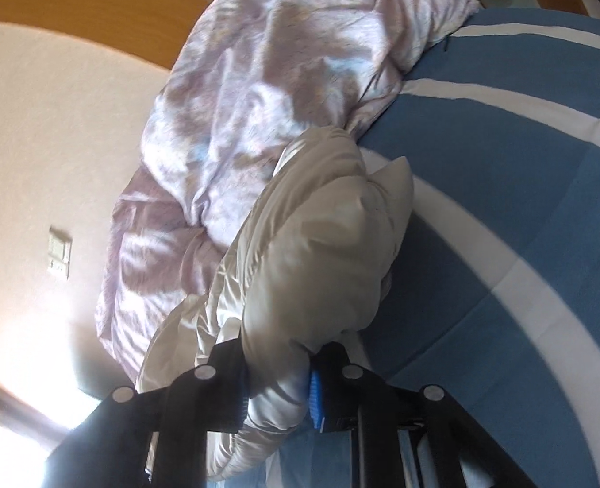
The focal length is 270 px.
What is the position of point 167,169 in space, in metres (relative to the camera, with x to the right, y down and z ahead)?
(-0.214, -0.123, 0.392)

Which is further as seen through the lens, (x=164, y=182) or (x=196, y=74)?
(x=164, y=182)

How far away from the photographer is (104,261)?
1.962 ft

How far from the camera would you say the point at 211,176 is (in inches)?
15.01

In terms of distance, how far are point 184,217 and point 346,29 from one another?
1.366ft

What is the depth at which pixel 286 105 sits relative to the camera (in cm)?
30.0

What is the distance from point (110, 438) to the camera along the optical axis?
0.137 feet

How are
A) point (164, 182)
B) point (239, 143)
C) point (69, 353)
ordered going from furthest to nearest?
point (69, 353) → point (164, 182) → point (239, 143)

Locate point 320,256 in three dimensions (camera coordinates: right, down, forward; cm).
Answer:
(0.7, 0.4, 9.2)

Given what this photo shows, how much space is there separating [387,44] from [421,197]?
0.21 metres

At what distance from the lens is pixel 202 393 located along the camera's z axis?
65 mm

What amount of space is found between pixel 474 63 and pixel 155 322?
0.67 meters

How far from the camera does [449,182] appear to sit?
200 millimetres

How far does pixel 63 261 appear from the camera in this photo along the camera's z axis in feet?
1.87

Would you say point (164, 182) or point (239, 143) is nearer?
point (239, 143)

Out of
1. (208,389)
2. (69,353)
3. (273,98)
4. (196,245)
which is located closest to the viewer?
(208,389)

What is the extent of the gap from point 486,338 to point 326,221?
0.405 ft

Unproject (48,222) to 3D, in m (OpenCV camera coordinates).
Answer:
(-0.677, -0.069, 0.497)

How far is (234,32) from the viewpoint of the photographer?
0.29 m

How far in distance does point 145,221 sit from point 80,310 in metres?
0.59

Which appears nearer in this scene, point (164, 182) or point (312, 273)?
point (312, 273)

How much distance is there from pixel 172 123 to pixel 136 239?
240 millimetres

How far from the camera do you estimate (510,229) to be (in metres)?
0.14
